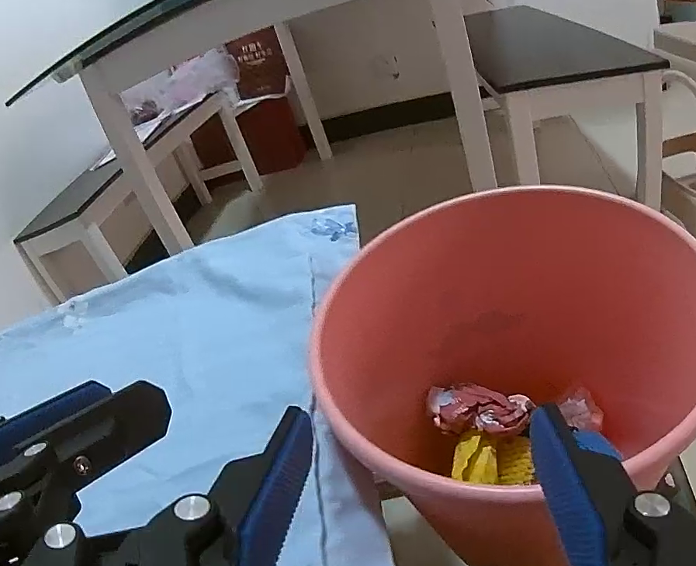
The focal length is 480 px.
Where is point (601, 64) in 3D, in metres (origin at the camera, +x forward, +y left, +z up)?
(0.649, -0.404, 0.368)

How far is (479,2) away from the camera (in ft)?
4.700

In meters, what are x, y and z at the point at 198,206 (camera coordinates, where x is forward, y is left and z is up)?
(1.909, 0.630, 0.316)

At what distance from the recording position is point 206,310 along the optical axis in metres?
0.379

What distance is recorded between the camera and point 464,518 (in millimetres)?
179

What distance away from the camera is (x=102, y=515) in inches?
9.82

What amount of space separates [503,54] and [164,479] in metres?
0.889

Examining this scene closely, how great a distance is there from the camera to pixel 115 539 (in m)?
0.074

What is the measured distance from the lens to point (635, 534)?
0.205ft

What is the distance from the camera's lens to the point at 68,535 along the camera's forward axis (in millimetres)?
67

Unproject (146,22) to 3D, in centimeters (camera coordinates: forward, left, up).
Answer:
(61.8, 32.9, 39.8)

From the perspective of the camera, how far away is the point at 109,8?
140.6cm

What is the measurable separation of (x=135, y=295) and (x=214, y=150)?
1.586m

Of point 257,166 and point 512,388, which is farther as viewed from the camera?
point 257,166

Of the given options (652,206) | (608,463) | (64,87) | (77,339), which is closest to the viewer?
(608,463)

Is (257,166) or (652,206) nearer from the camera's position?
(652,206)

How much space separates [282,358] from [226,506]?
219 millimetres

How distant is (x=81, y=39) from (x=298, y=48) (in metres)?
0.845

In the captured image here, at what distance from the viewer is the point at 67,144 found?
126.8 cm

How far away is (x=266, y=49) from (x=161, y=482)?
1.679 meters

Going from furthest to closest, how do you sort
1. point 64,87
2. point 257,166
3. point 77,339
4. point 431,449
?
point 257,166, point 64,87, point 77,339, point 431,449

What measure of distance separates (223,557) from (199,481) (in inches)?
7.87

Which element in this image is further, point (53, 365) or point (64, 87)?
point (64, 87)
